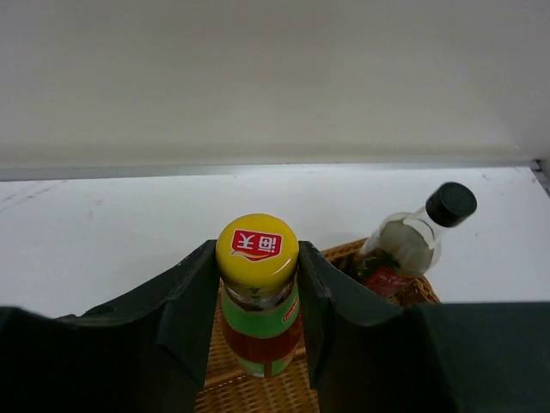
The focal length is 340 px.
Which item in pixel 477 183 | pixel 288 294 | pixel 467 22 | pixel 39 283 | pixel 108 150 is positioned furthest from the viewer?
pixel 477 183

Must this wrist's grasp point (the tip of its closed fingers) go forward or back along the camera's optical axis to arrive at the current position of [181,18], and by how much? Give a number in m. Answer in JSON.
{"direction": "forward", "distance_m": 0.214}

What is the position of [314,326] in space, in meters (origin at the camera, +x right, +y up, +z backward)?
(0.012, -0.029, -0.084)

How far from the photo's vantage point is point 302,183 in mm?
574

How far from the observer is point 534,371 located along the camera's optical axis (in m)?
0.03

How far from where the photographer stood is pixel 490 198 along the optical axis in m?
0.60

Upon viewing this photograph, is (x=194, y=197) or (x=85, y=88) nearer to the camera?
(x=85, y=88)

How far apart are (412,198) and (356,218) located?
11.7cm

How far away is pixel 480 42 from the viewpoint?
0.43 metres

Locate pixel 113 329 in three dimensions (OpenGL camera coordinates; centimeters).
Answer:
(-2.3, -1.8, -5.0)

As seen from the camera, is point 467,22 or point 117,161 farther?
point 117,161

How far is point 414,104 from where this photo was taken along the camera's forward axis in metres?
0.52

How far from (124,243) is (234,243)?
0.41 meters

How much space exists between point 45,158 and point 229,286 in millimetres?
540

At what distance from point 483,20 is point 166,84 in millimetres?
401

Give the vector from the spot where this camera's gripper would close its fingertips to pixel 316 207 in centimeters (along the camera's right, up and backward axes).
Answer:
(8.3, 2.2, -40.0)

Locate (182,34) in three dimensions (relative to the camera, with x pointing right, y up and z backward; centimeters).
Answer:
(-9.8, 20.1, -38.0)

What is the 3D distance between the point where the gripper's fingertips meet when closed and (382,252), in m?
0.22

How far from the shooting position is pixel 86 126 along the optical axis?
485 mm

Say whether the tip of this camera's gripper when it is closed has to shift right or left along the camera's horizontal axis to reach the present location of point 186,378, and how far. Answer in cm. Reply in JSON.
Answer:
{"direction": "left", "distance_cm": 1.7}

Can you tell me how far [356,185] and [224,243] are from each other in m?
0.49

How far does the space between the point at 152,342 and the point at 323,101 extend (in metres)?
0.48

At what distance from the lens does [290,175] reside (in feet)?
1.90

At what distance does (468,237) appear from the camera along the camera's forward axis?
551 millimetres

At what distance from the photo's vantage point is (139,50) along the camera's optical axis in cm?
39.2

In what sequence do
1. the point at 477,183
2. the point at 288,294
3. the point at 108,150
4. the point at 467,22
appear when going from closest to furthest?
the point at 288,294, the point at 467,22, the point at 108,150, the point at 477,183

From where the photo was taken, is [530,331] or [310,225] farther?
[310,225]
